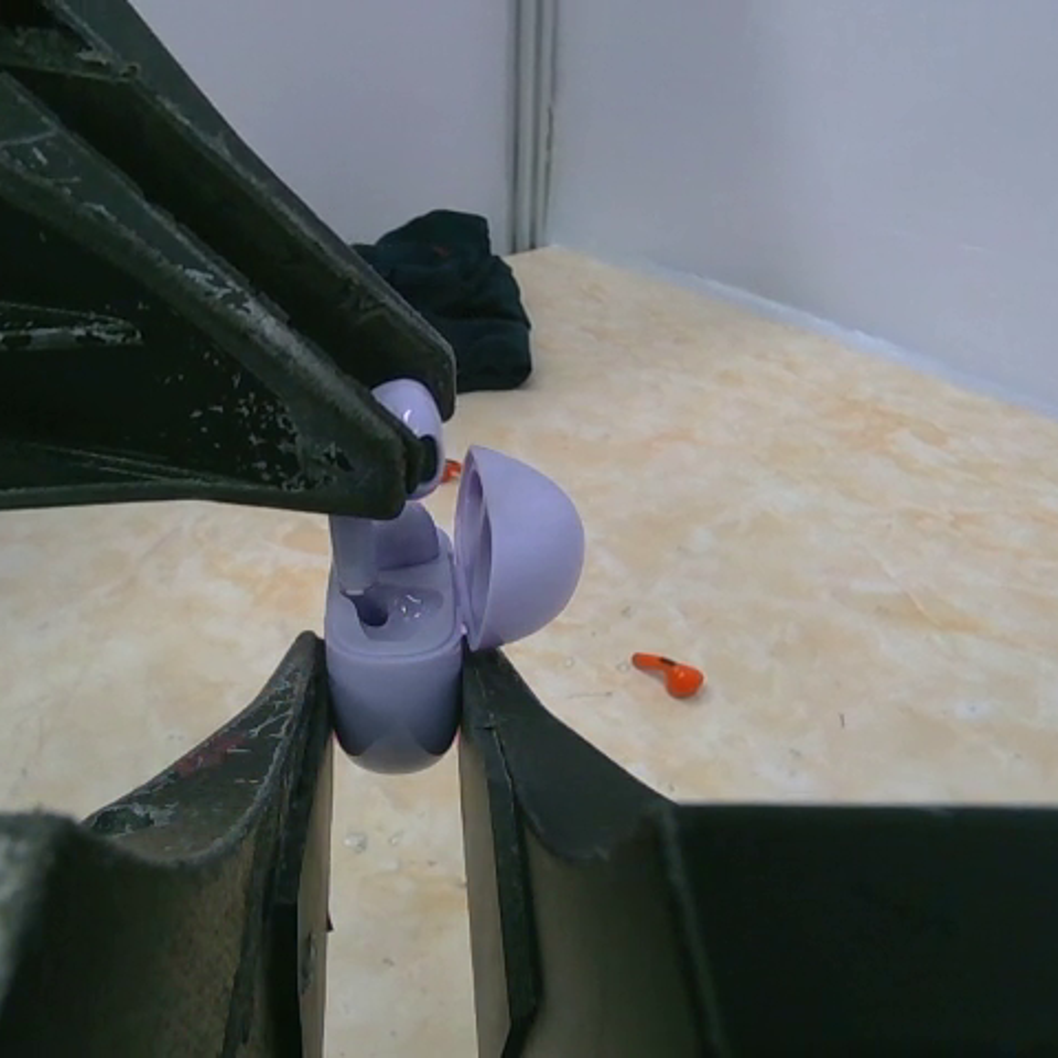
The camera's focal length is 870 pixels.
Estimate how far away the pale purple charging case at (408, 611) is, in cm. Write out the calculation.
Physical size ≈ 4.6 cm
Edge pixels: (332, 704), (528, 465)
Size in pixels = √((528 − 332)² + (704 − 465)²) = 309 px
Distance from the camera = focal length × physical size ÷ size in pixels = 870 × 4.6 ÷ 309 = 13.0 cm
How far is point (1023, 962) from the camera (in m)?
0.031
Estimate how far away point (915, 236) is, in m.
0.618
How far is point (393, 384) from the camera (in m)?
0.113
